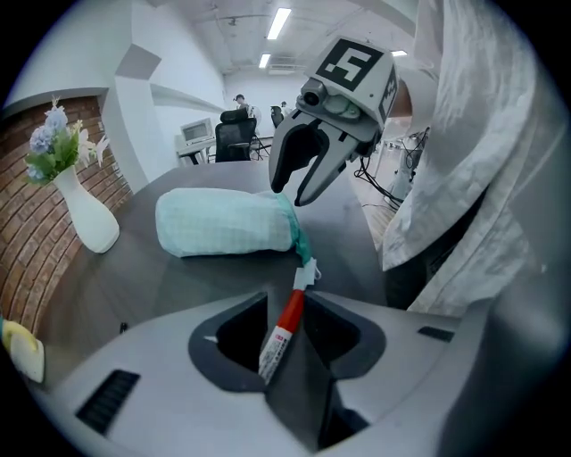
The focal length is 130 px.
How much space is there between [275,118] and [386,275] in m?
3.320

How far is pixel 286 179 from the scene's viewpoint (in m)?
0.176

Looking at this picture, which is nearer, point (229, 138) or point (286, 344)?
point (286, 344)

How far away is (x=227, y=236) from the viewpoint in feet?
0.479

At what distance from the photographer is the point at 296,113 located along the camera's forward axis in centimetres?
14.4

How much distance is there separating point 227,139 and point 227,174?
4.323 feet

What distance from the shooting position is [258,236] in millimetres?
153

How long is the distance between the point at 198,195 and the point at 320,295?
178mm

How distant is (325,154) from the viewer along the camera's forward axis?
134 millimetres

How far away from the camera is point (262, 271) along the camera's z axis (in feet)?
0.503

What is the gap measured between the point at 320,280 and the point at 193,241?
0.153m

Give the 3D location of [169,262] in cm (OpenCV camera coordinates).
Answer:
(-17.2, 5.0, 15.7)

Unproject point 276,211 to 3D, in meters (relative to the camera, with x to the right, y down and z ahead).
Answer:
(-0.014, -0.023, 0.172)

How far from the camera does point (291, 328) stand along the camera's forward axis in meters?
0.103

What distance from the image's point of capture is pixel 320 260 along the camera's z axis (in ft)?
0.544

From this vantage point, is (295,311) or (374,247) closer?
(295,311)

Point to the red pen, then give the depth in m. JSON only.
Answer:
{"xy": [287, 317], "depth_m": 0.109}

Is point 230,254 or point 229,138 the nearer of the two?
point 230,254
